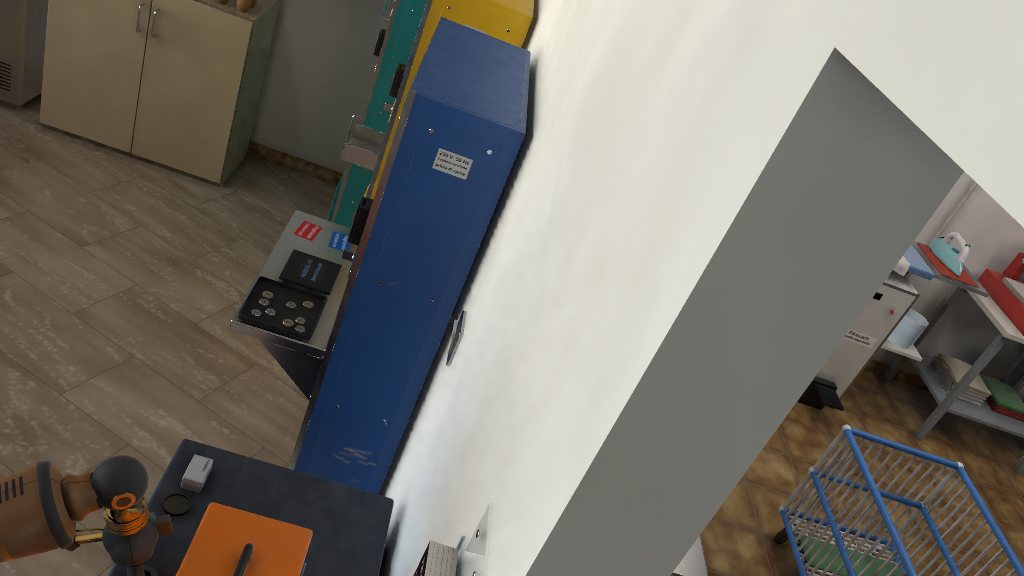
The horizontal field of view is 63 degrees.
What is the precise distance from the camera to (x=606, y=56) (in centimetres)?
112.4

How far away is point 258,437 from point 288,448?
10.9cm

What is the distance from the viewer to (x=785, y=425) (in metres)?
4.18

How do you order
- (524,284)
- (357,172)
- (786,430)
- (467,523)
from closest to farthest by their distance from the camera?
(467,523) < (524,284) < (357,172) < (786,430)

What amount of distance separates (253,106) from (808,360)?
13.278ft

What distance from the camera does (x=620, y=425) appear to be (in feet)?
1.99

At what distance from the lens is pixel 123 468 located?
3.838ft

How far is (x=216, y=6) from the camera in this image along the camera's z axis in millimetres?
3616

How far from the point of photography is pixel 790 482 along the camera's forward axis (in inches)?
149.62

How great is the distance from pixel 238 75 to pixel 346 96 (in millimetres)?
633

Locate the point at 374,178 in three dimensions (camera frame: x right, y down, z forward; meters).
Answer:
(-0.437, -0.348, 2.649)

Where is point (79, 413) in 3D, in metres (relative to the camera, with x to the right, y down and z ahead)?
(-1.395, 0.405, 2.690)

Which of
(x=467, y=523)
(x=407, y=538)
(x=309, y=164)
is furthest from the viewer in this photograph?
(x=309, y=164)

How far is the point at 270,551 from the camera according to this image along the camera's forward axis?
4.240 feet

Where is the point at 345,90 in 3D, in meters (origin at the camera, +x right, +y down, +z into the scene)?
(-0.847, -1.004, 4.239)

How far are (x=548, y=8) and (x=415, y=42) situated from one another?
0.45 m

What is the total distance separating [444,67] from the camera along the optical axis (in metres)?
1.75

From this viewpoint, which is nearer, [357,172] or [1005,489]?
[357,172]

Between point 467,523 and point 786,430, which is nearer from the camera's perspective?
point 467,523

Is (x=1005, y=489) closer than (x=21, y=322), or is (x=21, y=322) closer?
(x=21, y=322)

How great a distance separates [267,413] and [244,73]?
1663 mm

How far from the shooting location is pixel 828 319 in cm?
55.1

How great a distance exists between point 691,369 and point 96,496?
0.94 metres
